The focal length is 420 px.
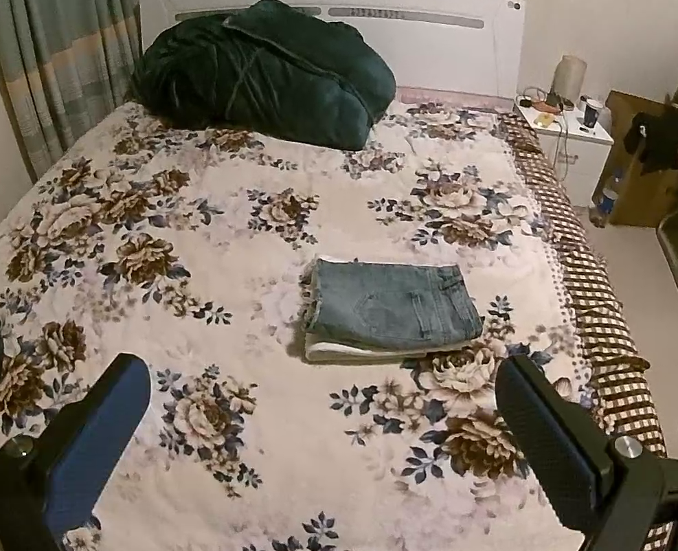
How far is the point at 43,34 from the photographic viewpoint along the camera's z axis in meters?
1.17

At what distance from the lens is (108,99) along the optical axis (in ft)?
5.82

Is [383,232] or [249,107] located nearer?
[383,232]

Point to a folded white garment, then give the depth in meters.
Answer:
(350, 352), 0.820 meters

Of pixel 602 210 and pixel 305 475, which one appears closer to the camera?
pixel 305 475

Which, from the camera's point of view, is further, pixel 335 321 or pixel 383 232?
pixel 383 232

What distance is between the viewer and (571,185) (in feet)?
6.34

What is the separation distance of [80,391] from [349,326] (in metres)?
0.59

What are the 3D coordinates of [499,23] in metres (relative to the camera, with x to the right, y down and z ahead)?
(0.806, -1.202, 1.671)

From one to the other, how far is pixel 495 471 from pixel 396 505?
0.630 feet

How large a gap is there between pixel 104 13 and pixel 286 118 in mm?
1210

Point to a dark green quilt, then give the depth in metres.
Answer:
[261,80], 1.380 metres

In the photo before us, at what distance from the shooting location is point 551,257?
107.1 cm

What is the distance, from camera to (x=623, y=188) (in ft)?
5.95

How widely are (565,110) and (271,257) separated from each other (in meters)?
1.77

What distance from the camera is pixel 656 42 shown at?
5.104 ft

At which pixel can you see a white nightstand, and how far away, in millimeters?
(573, 144), 1751 millimeters

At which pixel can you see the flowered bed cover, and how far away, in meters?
(207,246), 1.061 meters

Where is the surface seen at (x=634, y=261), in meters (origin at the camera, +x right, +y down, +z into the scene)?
(1.573, -0.030, 1.837)

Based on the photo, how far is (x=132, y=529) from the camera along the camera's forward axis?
58.8cm

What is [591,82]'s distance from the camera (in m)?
1.84
